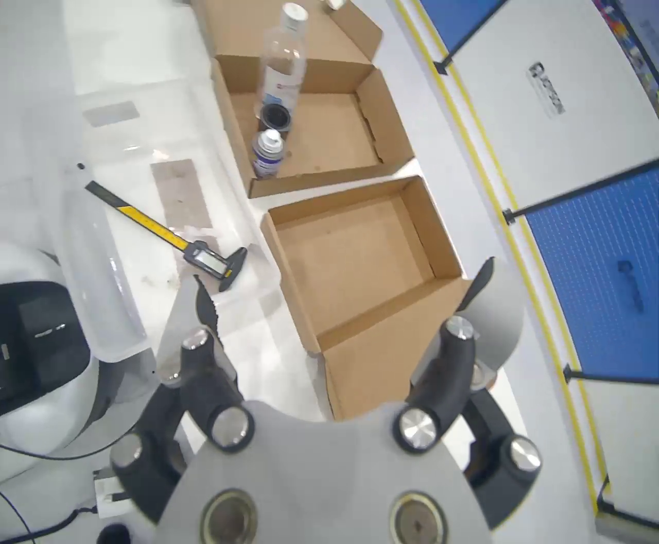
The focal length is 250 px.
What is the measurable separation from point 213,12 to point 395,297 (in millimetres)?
621

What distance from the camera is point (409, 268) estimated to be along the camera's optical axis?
49.8 centimetres

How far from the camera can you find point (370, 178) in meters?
0.503

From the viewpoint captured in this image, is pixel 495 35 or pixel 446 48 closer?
pixel 495 35

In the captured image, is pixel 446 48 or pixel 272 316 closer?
pixel 272 316

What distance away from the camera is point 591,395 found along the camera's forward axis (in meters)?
1.912

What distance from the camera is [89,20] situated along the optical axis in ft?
1.153

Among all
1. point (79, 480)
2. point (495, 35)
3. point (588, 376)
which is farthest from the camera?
point (588, 376)

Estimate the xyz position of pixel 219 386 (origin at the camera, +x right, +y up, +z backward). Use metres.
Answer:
(-0.032, -0.036, -0.071)

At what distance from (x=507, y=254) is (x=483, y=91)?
1.370 metres

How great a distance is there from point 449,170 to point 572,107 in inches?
33.98

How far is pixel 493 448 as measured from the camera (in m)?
0.068

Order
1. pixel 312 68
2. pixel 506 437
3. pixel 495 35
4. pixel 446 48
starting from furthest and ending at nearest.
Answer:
1. pixel 446 48
2. pixel 495 35
3. pixel 312 68
4. pixel 506 437

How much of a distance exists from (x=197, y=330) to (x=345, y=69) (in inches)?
22.30

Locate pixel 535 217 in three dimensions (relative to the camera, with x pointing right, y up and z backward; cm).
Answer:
(168.5, 36.6, -193.1)

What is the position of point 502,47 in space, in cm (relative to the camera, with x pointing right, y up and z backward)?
(132.5, 164.2, -172.7)

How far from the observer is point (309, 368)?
38.8 cm

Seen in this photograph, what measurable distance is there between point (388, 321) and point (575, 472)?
289.7cm

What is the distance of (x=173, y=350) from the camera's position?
0.085 m

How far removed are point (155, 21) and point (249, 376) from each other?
0.629 m

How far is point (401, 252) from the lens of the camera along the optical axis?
497 mm

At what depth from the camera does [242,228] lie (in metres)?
0.390
